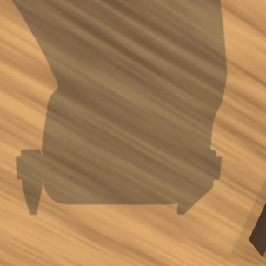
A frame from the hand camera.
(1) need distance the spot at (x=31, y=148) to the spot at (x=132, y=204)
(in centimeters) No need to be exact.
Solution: 6 cm
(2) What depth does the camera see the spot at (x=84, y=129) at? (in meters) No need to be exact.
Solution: I'd estimate 0.19 m.
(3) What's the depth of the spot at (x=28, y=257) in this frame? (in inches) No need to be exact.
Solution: Roughly 8 in.
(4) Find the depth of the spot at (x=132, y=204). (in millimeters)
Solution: Roughly 203 mm.
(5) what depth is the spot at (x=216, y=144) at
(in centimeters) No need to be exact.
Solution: 20 cm from the camera.
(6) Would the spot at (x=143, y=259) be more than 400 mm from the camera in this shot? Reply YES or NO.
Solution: NO.
